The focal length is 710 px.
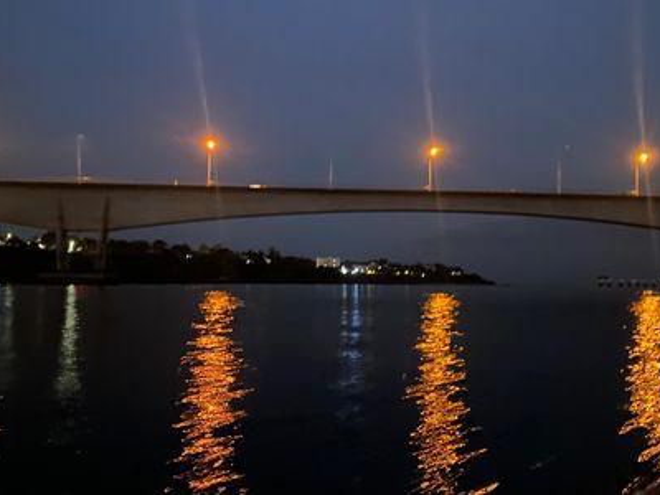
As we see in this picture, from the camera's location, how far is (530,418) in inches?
575

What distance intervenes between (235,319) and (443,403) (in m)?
28.9

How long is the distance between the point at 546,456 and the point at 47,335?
24.5 m

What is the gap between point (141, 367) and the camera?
20.8 metres

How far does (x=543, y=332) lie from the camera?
38871mm

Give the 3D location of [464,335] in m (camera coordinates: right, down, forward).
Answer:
(6.48, 4.26, 34.31)

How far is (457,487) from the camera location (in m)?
9.33

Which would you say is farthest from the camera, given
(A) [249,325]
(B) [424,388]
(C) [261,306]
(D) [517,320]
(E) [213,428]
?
(C) [261,306]

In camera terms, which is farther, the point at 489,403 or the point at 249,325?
the point at 249,325

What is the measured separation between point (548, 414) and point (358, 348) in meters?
13.3

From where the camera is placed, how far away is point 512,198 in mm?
80083

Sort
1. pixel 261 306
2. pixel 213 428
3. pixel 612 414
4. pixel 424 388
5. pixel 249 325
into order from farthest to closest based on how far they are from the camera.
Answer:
pixel 261 306, pixel 249 325, pixel 424 388, pixel 612 414, pixel 213 428

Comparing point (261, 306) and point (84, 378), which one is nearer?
point (84, 378)

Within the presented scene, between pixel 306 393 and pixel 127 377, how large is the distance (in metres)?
5.17

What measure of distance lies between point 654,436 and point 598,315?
47410 millimetres

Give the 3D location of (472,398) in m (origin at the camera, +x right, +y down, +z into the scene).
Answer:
(3.31, 3.50, 16.50)

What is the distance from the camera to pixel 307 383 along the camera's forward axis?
18.7 m

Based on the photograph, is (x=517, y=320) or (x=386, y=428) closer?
(x=386, y=428)

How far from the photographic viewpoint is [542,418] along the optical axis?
48.2ft

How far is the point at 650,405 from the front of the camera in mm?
16314

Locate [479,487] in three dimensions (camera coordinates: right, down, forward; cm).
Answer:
(196, 315, 935)

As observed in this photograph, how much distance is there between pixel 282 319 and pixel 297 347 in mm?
16892

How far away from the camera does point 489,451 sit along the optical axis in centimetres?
1139
